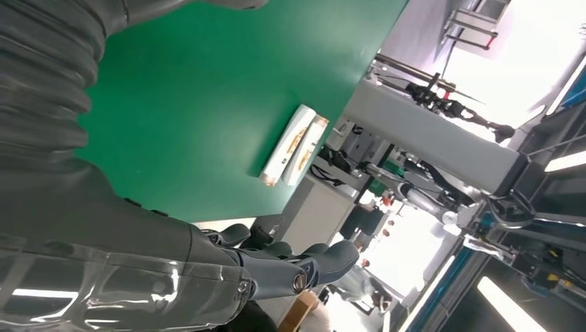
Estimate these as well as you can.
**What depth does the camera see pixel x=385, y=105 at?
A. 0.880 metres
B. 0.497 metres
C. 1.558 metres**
C.

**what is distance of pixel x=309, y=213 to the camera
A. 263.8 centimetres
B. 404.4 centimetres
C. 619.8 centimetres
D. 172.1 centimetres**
A.

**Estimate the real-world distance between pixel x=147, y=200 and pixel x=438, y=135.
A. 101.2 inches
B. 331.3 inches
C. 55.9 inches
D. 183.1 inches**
C.

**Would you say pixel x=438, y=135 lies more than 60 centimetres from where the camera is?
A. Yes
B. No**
A.

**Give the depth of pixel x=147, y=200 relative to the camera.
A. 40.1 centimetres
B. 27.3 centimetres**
A.

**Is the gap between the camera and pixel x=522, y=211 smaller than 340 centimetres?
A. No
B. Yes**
B.

